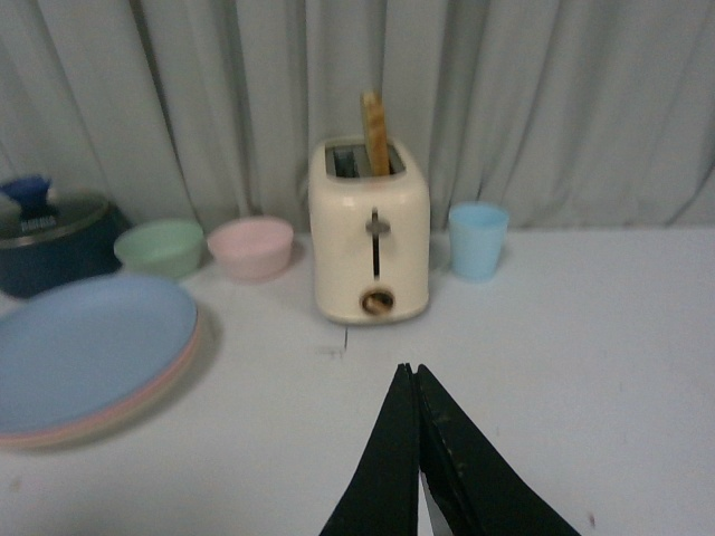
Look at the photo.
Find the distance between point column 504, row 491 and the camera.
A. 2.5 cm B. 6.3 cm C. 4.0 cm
B. 6.3 cm
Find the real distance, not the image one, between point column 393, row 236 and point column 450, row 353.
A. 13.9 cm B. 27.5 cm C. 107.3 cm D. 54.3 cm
A. 13.9 cm
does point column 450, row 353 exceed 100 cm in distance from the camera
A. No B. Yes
A. No
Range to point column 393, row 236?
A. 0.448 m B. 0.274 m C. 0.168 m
A. 0.448 m
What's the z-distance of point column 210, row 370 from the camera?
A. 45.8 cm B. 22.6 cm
A. 45.8 cm
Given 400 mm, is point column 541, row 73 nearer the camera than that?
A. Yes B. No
B. No
